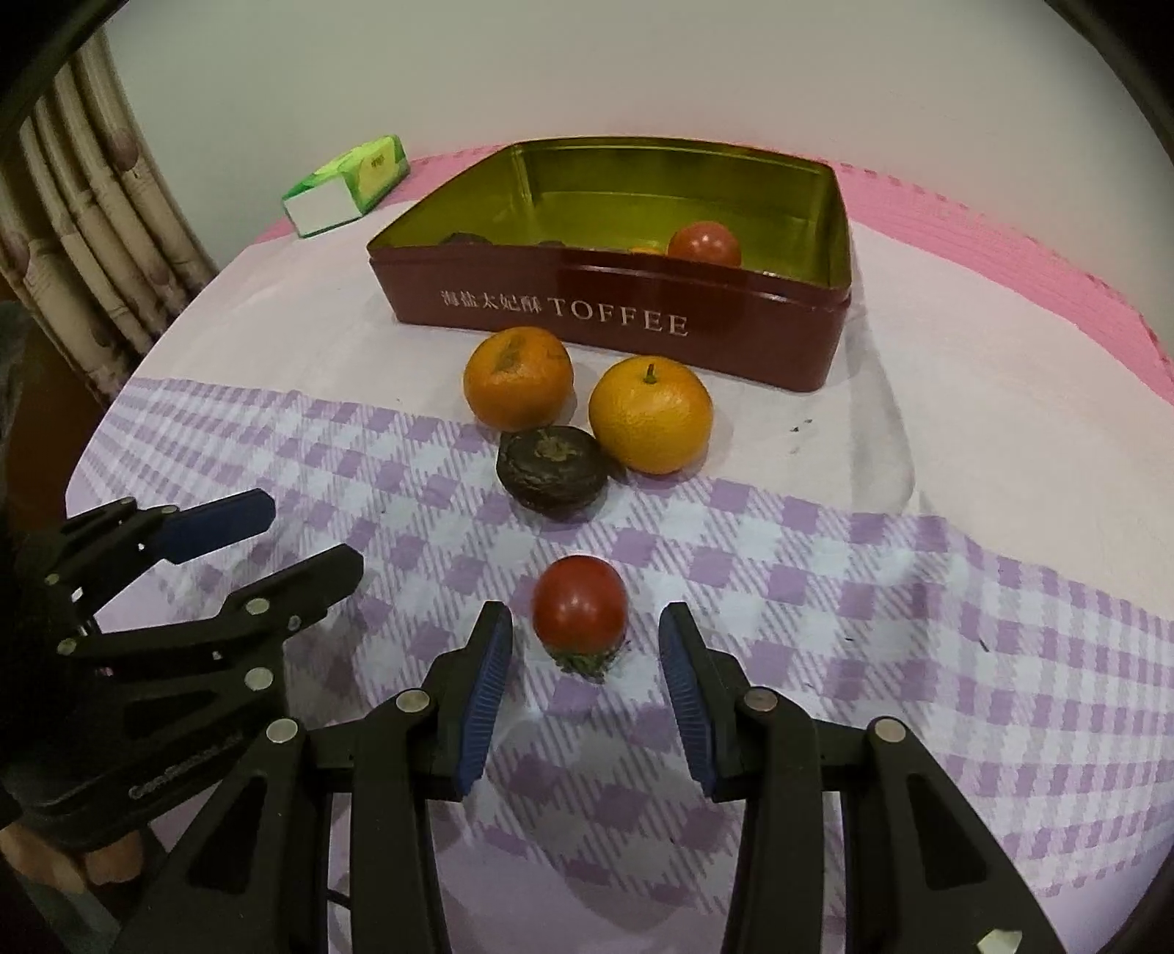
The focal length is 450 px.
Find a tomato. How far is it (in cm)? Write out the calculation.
Location: (580, 604)
Edges: (531, 614), (628, 618)
Size in pixels = √((628 - 531)² + (618 - 614)²) = 97 px
Real size ≈ 2.5 cm
Depth = focal length · real size / size in pixels = 450 · 2.5 / 97 = 11.6 cm
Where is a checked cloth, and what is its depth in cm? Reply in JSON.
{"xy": [844, 588], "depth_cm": 12.9}
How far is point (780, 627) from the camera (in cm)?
12.7
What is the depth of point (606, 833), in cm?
10.4
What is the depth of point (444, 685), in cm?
8.1
